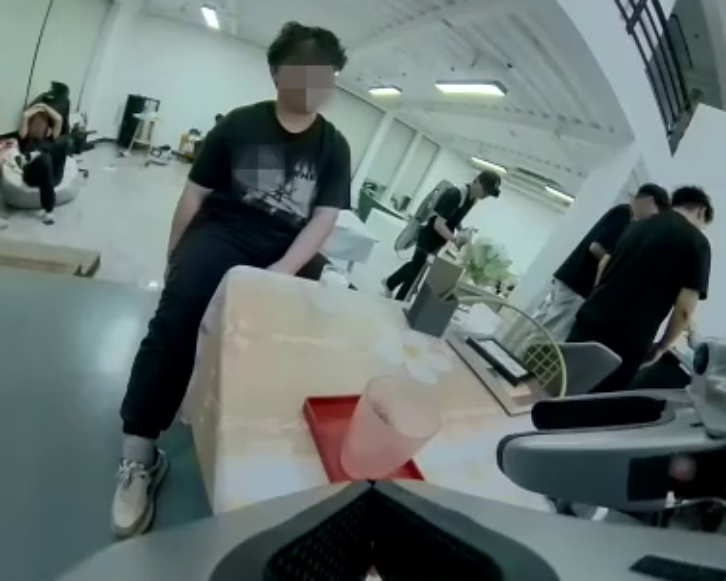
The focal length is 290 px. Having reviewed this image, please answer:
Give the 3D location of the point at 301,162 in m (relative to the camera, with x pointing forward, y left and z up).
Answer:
(0.902, 0.194, 0.410)

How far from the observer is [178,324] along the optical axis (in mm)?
657

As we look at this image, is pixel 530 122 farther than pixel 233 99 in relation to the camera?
No

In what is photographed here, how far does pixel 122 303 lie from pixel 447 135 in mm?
6221

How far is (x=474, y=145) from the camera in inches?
212.79

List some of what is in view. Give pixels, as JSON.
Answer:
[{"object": "cup", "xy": [391, 422]}]

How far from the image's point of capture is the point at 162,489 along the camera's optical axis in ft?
2.002

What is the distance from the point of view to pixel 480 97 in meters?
3.936

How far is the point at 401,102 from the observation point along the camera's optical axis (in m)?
5.483

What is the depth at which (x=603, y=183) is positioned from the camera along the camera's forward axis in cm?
208.6

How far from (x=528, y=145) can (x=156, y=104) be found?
6.086 metres

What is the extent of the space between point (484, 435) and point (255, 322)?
401 mm

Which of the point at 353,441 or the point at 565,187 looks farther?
the point at 565,187

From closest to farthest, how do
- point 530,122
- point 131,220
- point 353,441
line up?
point 353,441, point 131,220, point 530,122

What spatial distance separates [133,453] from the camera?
539mm

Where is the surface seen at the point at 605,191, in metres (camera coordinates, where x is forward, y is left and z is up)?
(2.056, -2.053, 0.932)

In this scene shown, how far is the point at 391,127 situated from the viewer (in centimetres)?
581.8

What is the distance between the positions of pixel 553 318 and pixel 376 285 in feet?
6.627
